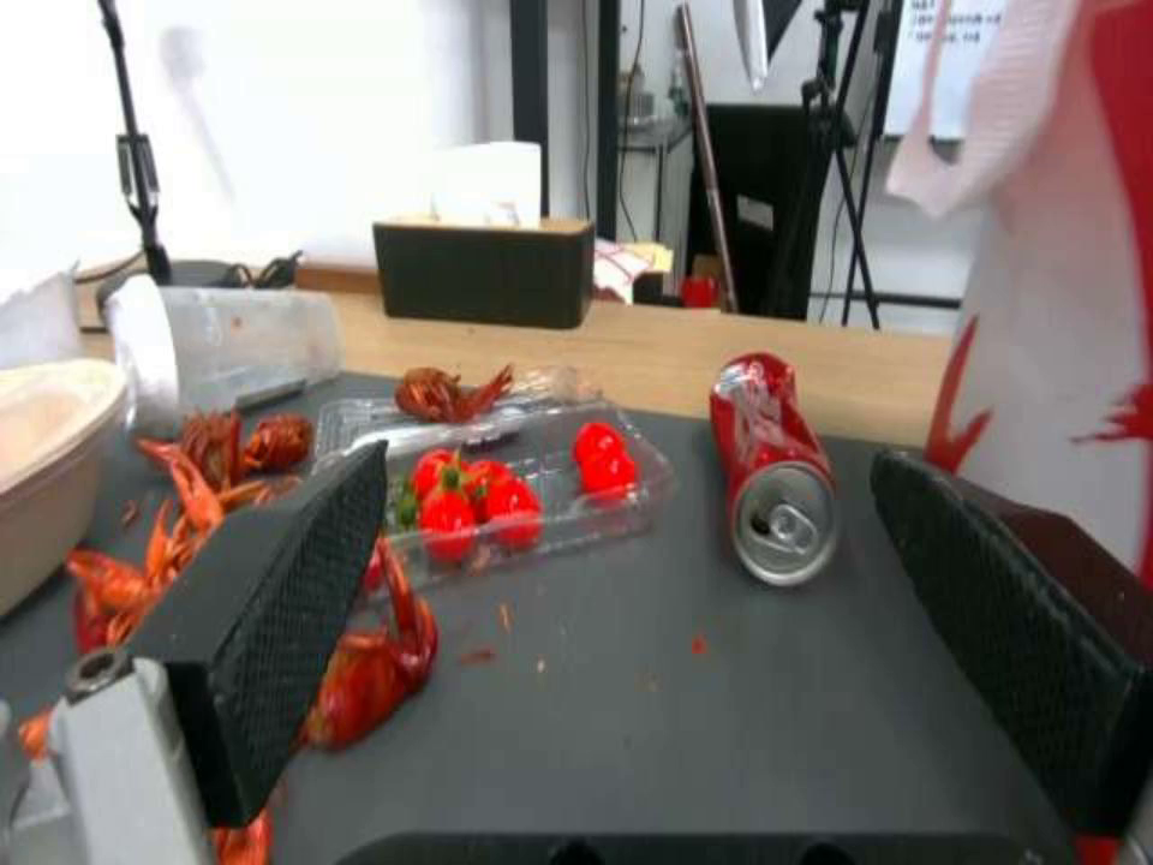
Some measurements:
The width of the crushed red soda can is 2.0 inches.
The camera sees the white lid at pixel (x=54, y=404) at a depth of 13.1 inches.
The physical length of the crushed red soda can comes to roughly 5.6 inches.
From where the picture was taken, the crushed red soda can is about 11.8 inches away.
